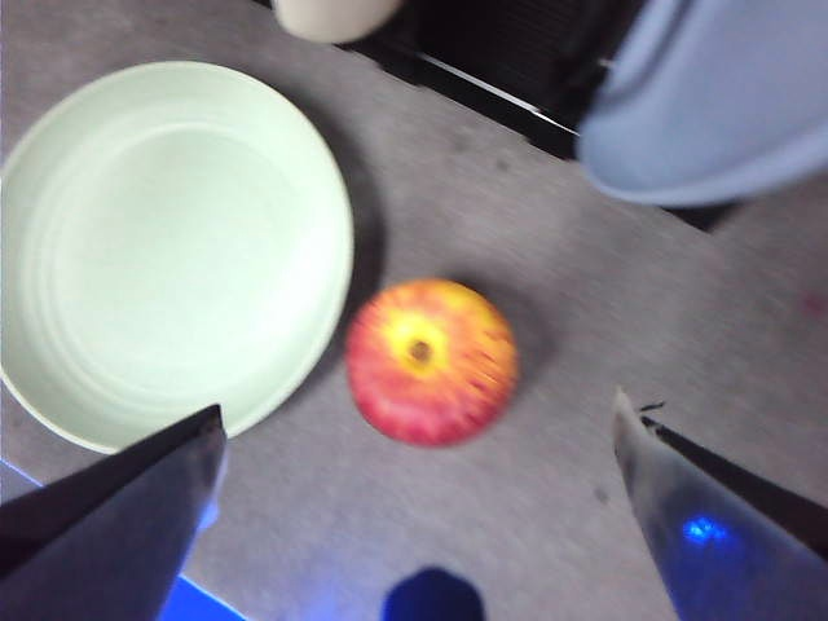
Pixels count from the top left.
1. check: width of the apple < 2.9 cm?
[A] No
[B] Yes
[A] No
2. Farther one, the apple or the green plate?
[A] the apple
[B] the green plate
[B] the green plate
